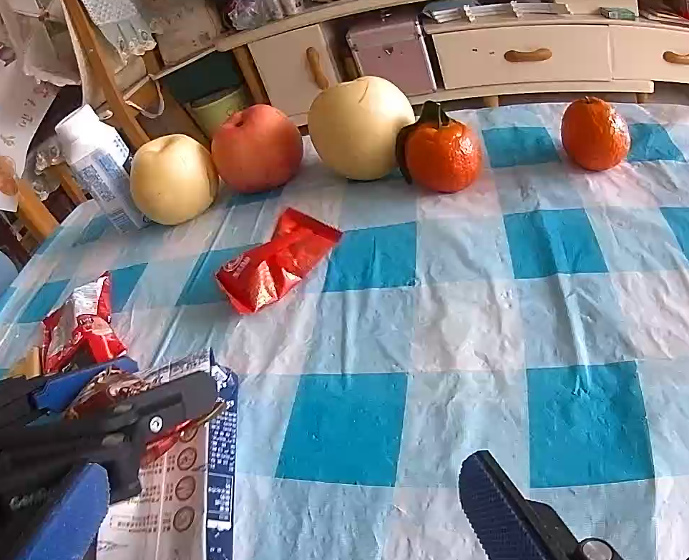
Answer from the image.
depth reading for the spot at (12, 160) (cm): 108.8
closer to viewer the spot at (579, 555) vs the spot at (389, 12): spot at (579, 555)
additional distance the spot at (310, 48) beyond the spot at (391, 380) (cm): 101.0
the spot at (537, 516)/the spot at (268, 54) closer to camera: spot at (537, 516)
